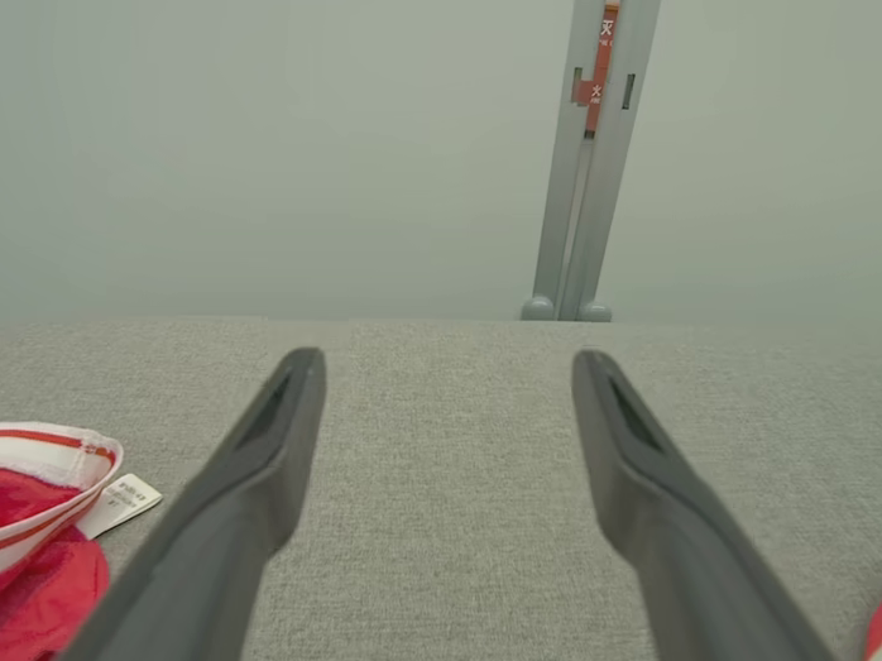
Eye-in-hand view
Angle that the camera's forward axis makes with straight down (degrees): 60
